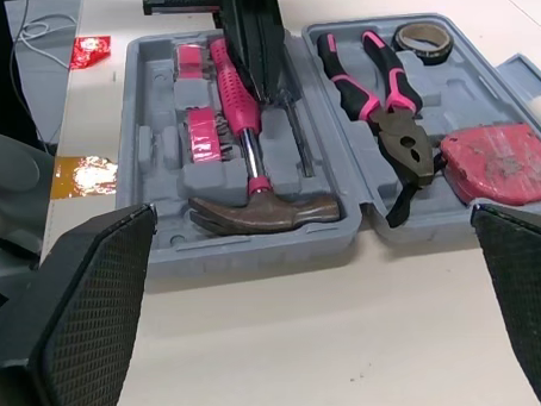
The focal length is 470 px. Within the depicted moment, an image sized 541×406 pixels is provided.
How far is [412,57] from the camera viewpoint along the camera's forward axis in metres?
0.325

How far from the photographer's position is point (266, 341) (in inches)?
7.80

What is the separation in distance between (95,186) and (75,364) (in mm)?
214

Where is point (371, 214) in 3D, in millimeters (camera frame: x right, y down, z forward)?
(51, 6, 236)

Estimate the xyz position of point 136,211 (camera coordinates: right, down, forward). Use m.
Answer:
(-0.027, 0.002, 0.093)

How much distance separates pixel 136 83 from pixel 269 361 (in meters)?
0.204

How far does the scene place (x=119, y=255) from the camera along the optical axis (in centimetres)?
8.1

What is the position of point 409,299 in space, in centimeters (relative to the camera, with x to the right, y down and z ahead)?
(6.3, 4.4, 21.0)

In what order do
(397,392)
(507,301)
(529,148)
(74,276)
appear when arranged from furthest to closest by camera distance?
1. (529,148)
2. (397,392)
3. (507,301)
4. (74,276)

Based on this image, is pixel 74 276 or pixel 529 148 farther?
pixel 529 148

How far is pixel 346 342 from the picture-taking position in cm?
19.8

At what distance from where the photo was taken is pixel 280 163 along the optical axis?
255 millimetres

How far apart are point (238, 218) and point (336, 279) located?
0.179ft

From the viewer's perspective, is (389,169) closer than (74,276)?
No

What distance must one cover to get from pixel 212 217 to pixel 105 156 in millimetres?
97

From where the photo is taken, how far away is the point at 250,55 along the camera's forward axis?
0.245m

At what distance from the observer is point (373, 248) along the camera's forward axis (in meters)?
0.228

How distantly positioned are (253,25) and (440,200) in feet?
0.455

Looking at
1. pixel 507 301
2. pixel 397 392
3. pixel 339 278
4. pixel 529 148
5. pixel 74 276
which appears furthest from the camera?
pixel 529 148

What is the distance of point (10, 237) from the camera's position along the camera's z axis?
38.2 centimetres

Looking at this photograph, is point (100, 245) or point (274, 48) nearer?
point (100, 245)

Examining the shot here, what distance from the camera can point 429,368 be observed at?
19.1 cm

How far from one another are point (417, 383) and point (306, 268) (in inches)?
2.70
